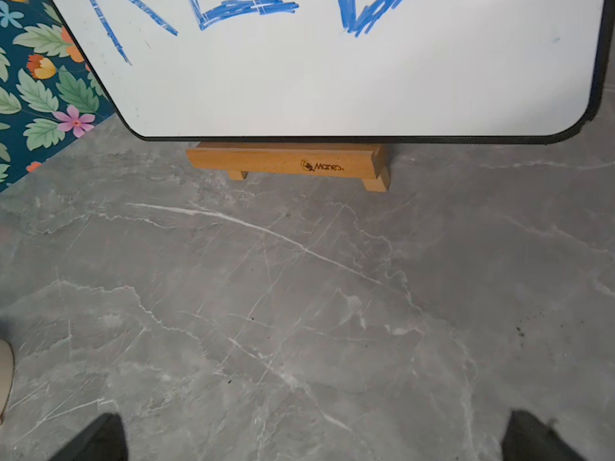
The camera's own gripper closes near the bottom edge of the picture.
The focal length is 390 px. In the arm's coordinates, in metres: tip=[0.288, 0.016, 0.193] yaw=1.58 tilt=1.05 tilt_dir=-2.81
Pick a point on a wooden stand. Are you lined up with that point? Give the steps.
Wooden stand: at (291, 159)
Spot straight below the gripper: (450, 439)
Error right in the image: about -0.079 m
Error up in the image: about 0.185 m
Image right, in the arm's axes = (cos(yaw), sin(yaw)) = (cos(1.58), sin(1.58)) = (-0.009, 1.000)
Image up, in the arm's axes = (-sin(yaw), cos(yaw)) = (-1.000, -0.009)
Move = error right * image right + error up * image up = -0.079 * (-0.009, 1.000) + 0.185 * (-1.000, -0.009) = (-0.184, -0.081) m
Goal = tip + move = (0.288, 0.016) + (-0.184, -0.081) = (0.104, -0.065) m
Distance to move = sqrt((-0.184)^2 + (-0.081)^2) = 0.201 m
Lined up (within 0.02 m)? 0.201 >= 0.02, so no
